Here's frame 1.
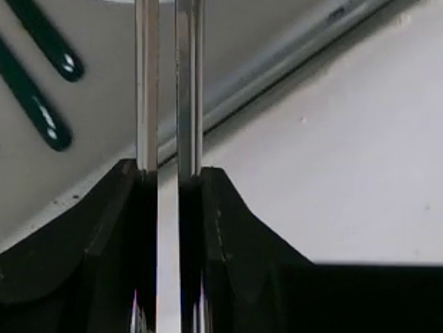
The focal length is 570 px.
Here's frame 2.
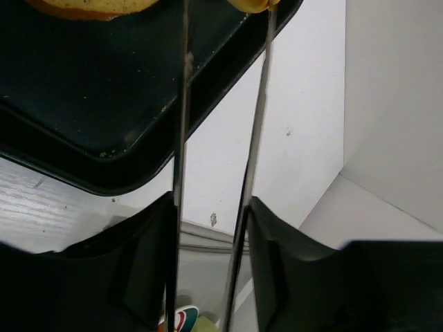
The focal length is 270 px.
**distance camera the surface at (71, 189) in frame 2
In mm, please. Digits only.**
185

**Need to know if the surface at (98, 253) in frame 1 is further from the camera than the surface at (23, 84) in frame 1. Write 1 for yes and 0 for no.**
0

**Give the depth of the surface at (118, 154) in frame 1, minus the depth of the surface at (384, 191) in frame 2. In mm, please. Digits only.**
-427

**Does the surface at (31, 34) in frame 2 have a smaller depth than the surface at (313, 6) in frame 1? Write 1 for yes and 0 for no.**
1

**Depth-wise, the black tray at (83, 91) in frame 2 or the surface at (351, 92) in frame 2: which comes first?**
black tray at (83, 91) in frame 2

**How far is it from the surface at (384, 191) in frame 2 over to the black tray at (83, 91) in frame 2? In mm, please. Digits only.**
842

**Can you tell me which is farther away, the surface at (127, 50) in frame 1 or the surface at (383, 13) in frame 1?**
surface at (383, 13) in frame 1

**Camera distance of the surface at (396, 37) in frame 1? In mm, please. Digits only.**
394

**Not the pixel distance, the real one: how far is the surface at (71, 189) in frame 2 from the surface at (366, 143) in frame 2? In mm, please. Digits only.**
601

